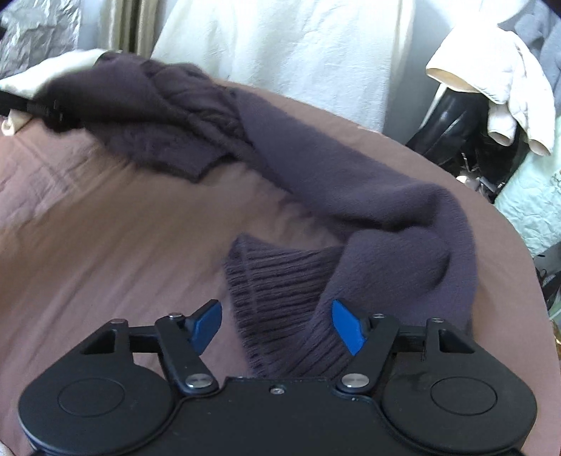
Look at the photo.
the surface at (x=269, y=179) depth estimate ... 30.8 centimeters
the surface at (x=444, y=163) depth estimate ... 78.1 centimeters
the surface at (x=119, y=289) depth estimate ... 17.4 centimeters
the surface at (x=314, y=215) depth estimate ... 28.1 centimeters
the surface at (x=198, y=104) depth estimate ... 31.1 centimeters
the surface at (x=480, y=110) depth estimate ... 60.0 centimeters
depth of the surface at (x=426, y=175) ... 46.1 centimeters
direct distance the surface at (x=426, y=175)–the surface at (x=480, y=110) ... 47.1 centimeters
